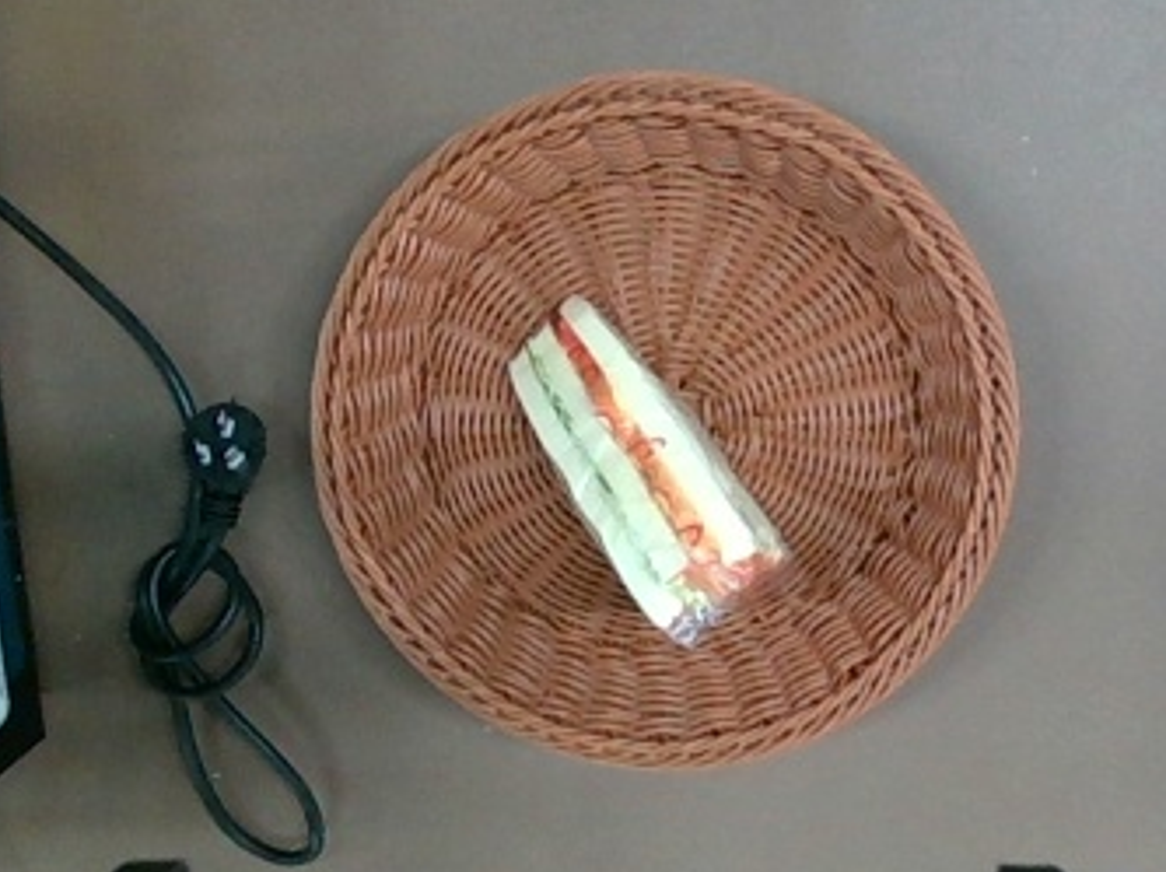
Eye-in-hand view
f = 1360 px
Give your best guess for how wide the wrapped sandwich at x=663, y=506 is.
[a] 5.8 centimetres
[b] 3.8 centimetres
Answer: a
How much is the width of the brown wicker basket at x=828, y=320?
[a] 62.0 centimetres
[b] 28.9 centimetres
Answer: b
